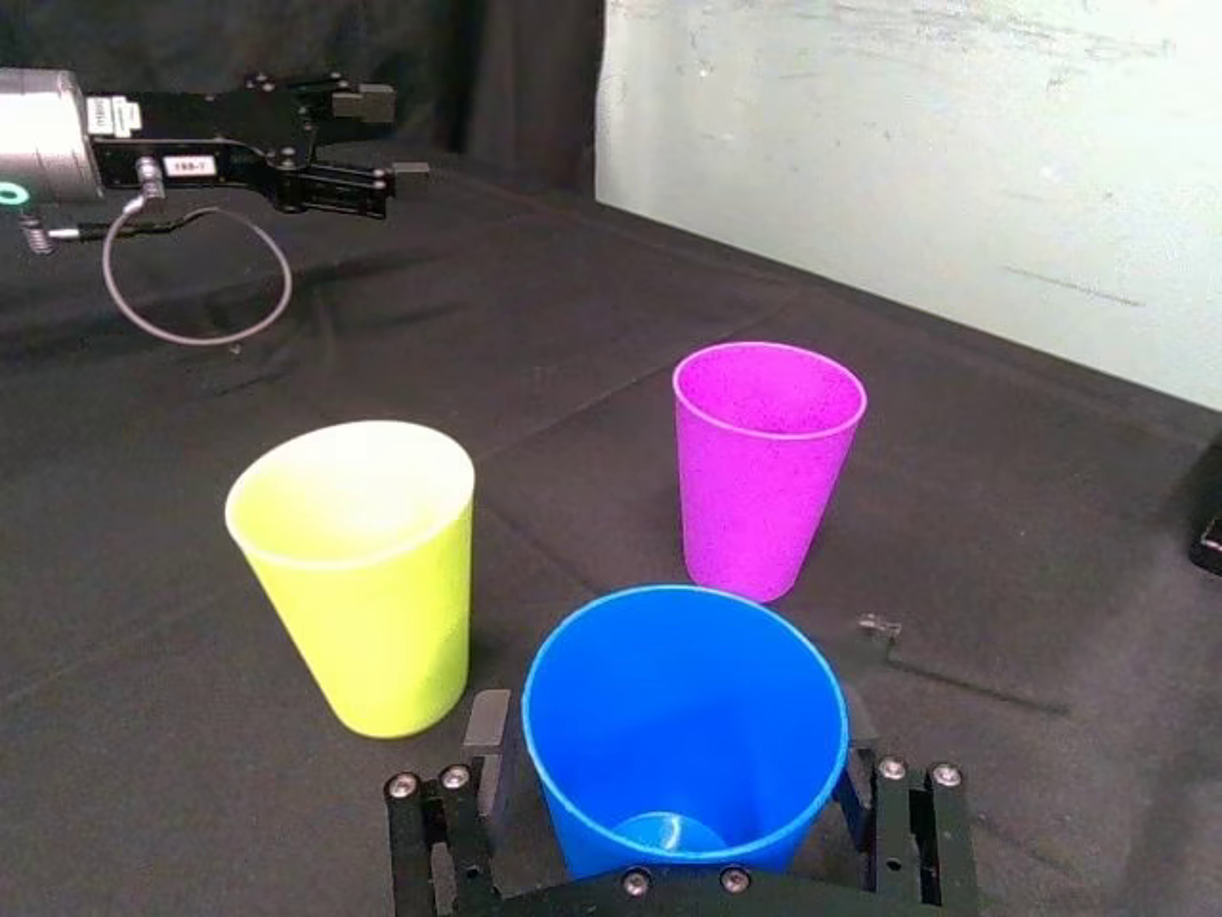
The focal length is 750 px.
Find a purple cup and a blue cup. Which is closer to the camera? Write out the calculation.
Purple cup: at (766, 411), depth ≈ 29.1 cm
Blue cup: at (684, 721), depth ≈ 18.6 cm
Depths: 18.6 < 29.1
Closer to the camera: blue cup
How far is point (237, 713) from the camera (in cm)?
23.8
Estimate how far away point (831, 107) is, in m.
0.76
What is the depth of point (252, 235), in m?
0.59
